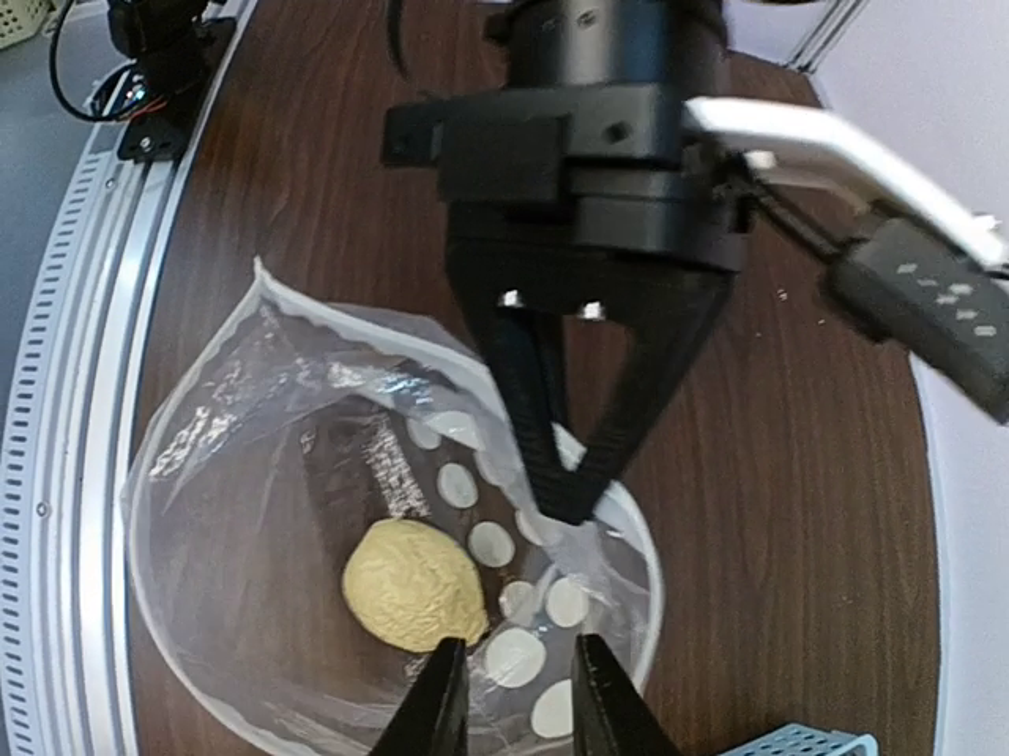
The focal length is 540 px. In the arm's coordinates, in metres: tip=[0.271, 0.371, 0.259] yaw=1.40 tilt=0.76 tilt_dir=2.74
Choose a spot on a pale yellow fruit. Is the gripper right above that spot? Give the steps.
Pale yellow fruit: pixel (412, 583)
Going straight down, the gripper lands at: (446, 591)
Offset right in the image ≈ -0.017 m
Offset up in the image ≈ 0.004 m
Image right, in the arm's axes = (cos(yaw), sin(yaw)) = (cos(1.40), sin(1.40)) = (0.170, 0.985)
Image up, in the arm's axes = (-sin(yaw), cos(yaw)) = (-0.985, 0.170)
Move = offset right × image right + offset up × image up = -0.017 × (0.170, 0.985) + 0.004 × (-0.985, 0.170) = (-0.007, -0.016) m
New position = tip + move = (0.271, 0.371) + (-0.007, -0.016) = (0.264, 0.355) m
Length of the move = √((-0.007)² + (-0.016)²) = 0.017 m
Lined up (within 0.02 m)? 0.017 < 0.02, so yes
